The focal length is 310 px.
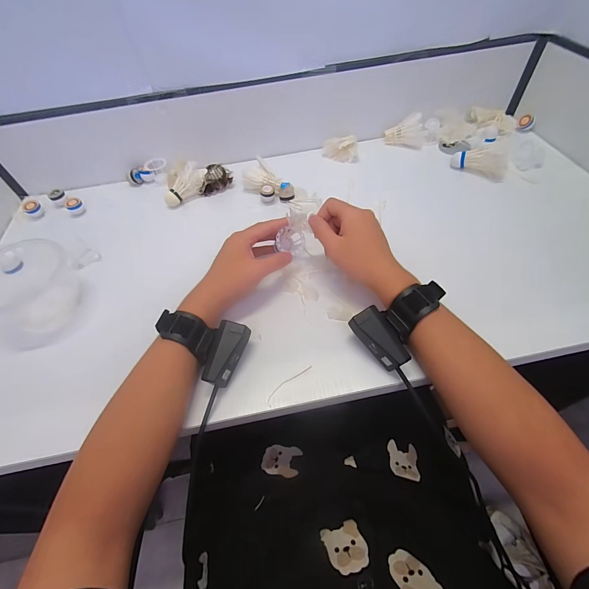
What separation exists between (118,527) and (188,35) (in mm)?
638

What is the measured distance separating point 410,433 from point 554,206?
0.446 metres

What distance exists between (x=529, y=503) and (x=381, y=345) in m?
0.173

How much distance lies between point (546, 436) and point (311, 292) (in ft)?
0.901

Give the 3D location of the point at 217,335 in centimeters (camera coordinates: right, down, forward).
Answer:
(-8.6, 4.6, 34.7)

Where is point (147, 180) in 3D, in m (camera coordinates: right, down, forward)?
(-0.284, -0.220, 0.601)

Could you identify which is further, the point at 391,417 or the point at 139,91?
the point at 139,91

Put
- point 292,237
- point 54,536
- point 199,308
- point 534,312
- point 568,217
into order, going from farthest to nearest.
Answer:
point 534,312 > point 568,217 > point 292,237 > point 199,308 > point 54,536

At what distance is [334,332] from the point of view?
383 millimetres

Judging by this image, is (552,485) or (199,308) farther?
(199,308)

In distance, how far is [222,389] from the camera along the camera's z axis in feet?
1.142

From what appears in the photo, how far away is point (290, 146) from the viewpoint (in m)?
0.635

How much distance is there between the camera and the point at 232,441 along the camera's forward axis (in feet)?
1.501

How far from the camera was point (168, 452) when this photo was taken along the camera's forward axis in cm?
29.8

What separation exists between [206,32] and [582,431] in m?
1.430

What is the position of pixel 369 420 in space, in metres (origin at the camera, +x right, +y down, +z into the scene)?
(0.108, 0.180, 0.447)

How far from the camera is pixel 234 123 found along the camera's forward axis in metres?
0.588

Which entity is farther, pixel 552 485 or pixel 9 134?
pixel 9 134

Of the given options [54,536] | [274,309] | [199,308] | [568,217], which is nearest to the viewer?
[54,536]

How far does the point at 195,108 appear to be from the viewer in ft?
1.817

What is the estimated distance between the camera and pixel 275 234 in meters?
0.417

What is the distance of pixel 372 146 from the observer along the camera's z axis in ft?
2.036

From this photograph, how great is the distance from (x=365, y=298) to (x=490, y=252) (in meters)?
0.358
